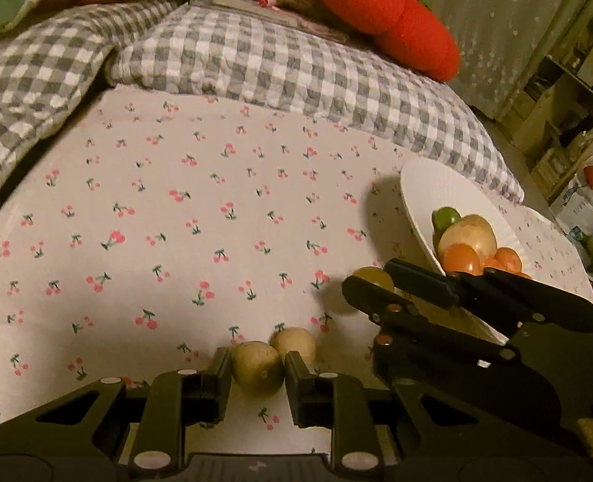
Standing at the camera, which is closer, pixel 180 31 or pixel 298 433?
pixel 298 433

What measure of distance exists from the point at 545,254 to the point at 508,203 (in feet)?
0.31

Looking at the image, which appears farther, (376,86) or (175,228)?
(376,86)

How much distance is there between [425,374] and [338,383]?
48mm

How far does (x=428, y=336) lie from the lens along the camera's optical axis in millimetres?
140

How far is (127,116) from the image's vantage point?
30.8 centimetres

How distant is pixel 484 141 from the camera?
454 millimetres

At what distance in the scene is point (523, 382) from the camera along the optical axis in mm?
107

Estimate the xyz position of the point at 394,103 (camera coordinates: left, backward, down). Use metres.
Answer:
(-0.126, -0.408, -0.173)

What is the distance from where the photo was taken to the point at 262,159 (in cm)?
32.3

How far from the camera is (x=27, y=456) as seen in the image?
0.04 m

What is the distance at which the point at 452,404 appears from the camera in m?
0.08

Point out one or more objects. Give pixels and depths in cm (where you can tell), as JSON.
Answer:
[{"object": "pale tan round fruit", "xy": [257, 368]}, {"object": "cherry-print cloth", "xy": [173, 236], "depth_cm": 23.6}]

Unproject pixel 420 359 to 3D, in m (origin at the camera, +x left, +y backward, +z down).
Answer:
(-0.051, -0.129, 0.046)

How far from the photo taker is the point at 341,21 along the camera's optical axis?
0.52 m

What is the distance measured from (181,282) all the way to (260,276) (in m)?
0.05

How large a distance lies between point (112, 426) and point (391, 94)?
444 mm

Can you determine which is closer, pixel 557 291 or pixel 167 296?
pixel 557 291
